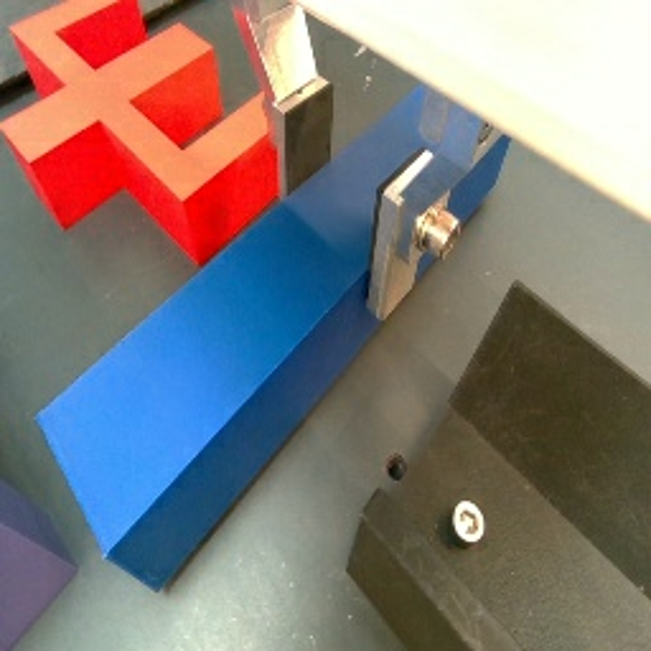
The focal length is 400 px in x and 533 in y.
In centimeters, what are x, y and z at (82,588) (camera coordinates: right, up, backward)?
(-7.3, -6.1, -12.3)

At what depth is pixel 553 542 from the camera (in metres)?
0.126

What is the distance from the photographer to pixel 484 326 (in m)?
0.171

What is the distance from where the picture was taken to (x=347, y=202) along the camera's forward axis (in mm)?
160

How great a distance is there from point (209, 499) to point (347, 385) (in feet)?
0.196

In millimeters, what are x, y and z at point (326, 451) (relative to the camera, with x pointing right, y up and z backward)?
(3, -33, -145)

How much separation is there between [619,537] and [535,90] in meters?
0.114

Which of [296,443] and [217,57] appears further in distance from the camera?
[217,57]

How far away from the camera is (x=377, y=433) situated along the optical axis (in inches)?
5.83

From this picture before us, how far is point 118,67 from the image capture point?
0.200 metres

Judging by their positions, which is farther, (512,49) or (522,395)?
(522,395)

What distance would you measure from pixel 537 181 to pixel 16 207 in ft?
0.887

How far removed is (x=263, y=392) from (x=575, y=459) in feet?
0.331

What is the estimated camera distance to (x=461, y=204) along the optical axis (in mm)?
188

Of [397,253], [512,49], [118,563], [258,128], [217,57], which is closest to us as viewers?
[512,49]

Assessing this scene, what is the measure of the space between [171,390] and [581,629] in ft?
0.432

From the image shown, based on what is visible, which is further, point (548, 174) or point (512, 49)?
point (548, 174)

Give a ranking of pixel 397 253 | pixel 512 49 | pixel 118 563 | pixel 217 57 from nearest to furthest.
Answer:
pixel 512 49 < pixel 118 563 < pixel 397 253 < pixel 217 57

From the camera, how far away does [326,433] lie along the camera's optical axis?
14.8 cm

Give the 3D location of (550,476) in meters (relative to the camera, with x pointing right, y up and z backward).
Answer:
(0.077, -0.037, -0.130)

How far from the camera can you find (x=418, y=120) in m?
0.185

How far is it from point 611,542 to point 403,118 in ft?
0.487

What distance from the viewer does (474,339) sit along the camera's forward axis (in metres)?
0.168
